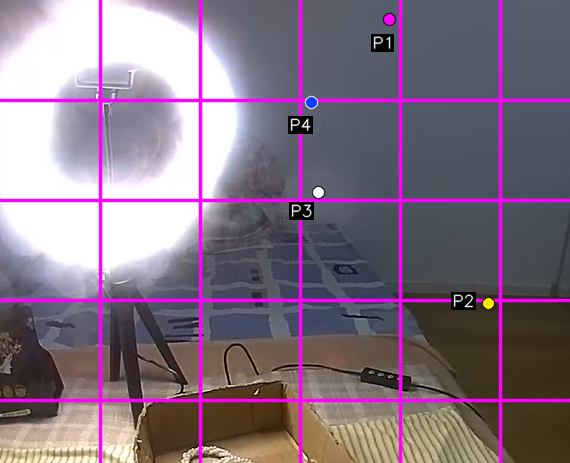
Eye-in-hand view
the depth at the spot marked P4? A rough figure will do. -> That's 174 centimeters.
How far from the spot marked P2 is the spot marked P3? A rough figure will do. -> That's roughly 89 centimeters.
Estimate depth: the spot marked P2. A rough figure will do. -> I'd say 186 centimeters.
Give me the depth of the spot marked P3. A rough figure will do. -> 183 centimeters, roughly.
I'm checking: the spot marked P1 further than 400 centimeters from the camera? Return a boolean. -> False
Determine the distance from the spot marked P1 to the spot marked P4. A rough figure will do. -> approx 48 centimeters
